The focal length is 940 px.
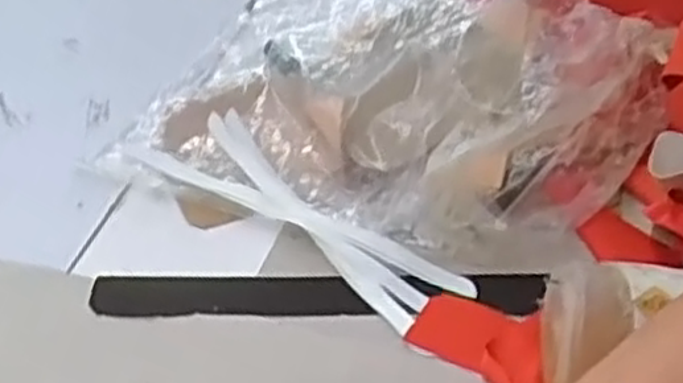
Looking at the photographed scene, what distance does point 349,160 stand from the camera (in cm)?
55.7

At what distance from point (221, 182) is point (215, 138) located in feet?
0.186

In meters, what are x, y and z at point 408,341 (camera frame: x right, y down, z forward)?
(0.033, 0.073, 0.464)

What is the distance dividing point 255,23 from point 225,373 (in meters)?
0.337

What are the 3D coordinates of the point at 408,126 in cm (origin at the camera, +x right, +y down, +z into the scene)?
(3.9, -3.8, 54.8)

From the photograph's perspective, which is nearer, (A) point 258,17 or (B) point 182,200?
(B) point 182,200

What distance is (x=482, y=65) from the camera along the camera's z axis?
53.2 centimetres

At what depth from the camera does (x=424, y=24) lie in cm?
64.3

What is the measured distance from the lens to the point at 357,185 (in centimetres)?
55.0

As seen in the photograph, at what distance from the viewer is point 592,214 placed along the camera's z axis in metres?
0.524

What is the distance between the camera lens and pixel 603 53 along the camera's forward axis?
55.8 cm

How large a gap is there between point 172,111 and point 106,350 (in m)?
0.204

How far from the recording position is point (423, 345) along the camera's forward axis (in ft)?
1.510

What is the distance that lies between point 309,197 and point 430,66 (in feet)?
0.343

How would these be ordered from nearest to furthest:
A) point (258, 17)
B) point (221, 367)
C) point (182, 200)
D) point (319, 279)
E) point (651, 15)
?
point (221, 367) < point (319, 279) < point (182, 200) < point (651, 15) < point (258, 17)

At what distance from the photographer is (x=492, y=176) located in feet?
1.730

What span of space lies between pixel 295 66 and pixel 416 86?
4.91 inches

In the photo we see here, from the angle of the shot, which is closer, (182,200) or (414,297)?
(414,297)

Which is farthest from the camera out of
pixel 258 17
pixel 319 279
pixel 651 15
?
pixel 258 17

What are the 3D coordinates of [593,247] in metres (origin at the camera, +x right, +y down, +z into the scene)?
(0.135, 0.030, 0.510)

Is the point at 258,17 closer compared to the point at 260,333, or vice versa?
the point at 260,333

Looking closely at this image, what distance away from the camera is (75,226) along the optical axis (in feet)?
1.809

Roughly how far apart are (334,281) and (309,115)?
5.64 inches
